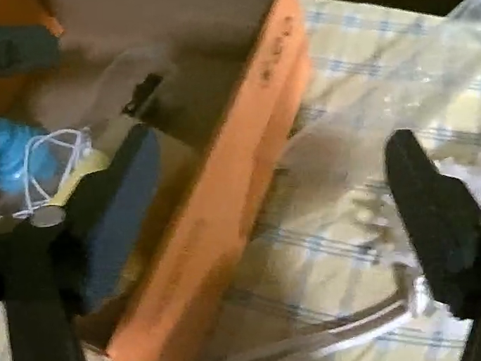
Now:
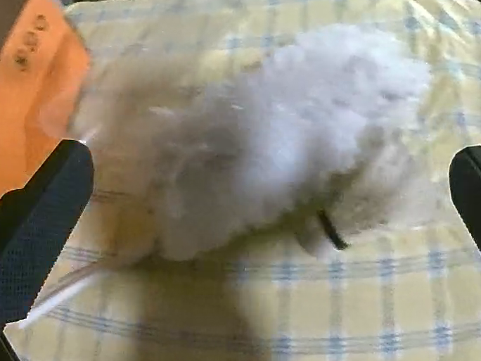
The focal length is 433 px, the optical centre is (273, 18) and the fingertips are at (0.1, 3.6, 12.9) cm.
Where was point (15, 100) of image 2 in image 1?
[253, 123]
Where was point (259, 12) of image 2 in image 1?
out of view
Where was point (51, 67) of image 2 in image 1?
[286, 81]
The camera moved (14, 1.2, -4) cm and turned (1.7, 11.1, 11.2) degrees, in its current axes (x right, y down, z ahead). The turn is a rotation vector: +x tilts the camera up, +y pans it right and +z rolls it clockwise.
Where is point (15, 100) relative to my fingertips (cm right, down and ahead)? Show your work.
Same point in image 1: (253, 123)
Lens distortion: too large to triangulate
Depth by eye ≈ 26.1 cm
Right of the camera ≈ -18.1 cm
Down from the camera ≈ 5.8 cm
From the fingertips = (right, down, depth) - fingertips = (-18.1, 5.8, 26.1) - (0.1, 3.6, 12.9) = (-18.2, 2.2, 13.2) cm
Between the fingers? no
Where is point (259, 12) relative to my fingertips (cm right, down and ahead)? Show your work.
Same point in image 1: out of view, so can't triangulate
Depth by eye ≈ 37.8 cm
Right of the camera = (x - centre x) · depth / focal length = (259 - 273) · 37.8 / 433 = -1.2 cm
Down from the camera = (y - centre y) · depth / focal length = (12 - 18) · 37.8 / 433 = -0.5 cm
From the fingertips = (right, down, depth) - fingertips = (-1.2, -0.5, 37.8) - (0.1, 3.6, 12.9) = (-1.3, -4.1, 24.9) cm
Between the fingers? no
